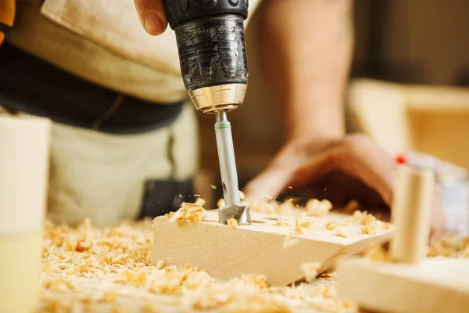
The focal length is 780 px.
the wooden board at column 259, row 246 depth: 581 millimetres
